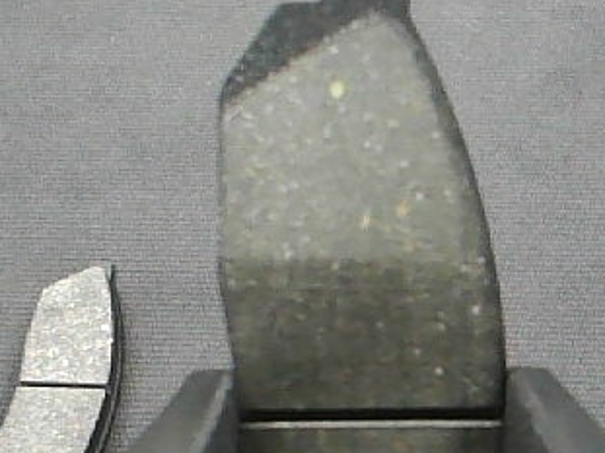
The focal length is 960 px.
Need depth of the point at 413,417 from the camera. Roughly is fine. Approximately 12 cm.
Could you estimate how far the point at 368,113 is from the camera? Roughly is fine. Approximately 12 cm.
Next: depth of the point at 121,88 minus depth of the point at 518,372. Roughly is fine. Approximately 33 cm.
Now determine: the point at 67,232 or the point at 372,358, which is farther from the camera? The point at 67,232.
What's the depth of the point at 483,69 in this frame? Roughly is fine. Approximately 43 cm.
